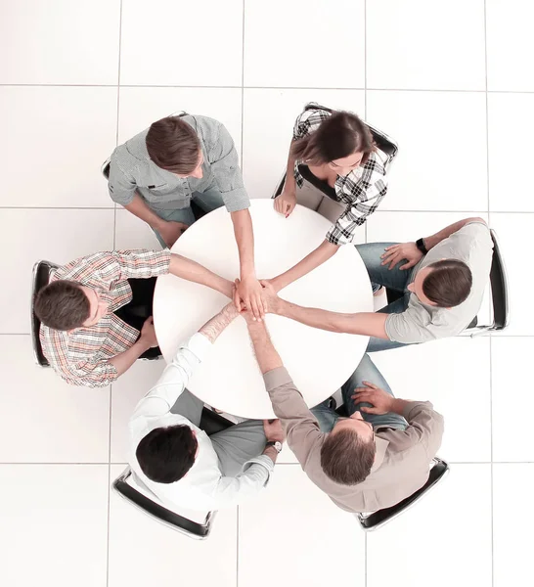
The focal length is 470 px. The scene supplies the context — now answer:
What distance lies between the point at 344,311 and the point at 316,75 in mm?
1397

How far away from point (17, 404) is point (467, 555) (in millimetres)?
2379

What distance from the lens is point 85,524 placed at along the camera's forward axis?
2.31 meters

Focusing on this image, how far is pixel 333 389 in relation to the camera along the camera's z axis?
1701 millimetres

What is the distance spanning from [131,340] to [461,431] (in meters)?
1.69

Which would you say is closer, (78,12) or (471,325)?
(471,325)

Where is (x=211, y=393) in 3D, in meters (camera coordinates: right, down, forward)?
(-0.20, 0.36, 1.69)

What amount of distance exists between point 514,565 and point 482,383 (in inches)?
36.7

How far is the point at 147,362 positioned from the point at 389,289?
48.8 inches

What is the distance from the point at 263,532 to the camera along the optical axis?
2.32 meters

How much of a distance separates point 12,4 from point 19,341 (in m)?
1.75

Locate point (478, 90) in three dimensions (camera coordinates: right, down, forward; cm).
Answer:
(112, -108, 249)

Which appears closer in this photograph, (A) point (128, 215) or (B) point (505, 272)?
(B) point (505, 272)

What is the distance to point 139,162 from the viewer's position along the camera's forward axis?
165 centimetres

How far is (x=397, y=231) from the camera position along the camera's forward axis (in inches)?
96.3

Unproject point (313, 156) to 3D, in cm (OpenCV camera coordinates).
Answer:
(15, -45, 155)

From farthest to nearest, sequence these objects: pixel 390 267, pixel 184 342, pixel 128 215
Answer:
pixel 128 215 → pixel 390 267 → pixel 184 342

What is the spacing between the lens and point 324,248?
172cm

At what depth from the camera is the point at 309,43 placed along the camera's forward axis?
2457mm

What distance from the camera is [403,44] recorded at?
2.48 metres

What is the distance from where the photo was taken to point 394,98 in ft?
8.12

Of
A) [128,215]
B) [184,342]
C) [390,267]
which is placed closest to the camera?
[184,342]

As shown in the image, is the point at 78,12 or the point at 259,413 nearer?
the point at 259,413
